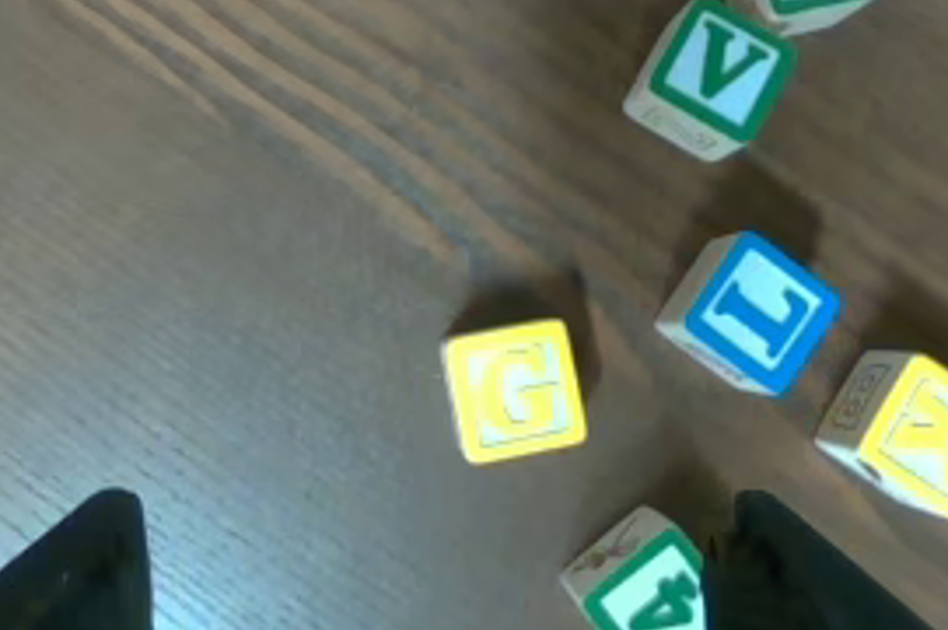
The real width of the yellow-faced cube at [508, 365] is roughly 3.0 cm.
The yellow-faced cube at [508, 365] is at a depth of 27.6 cm.
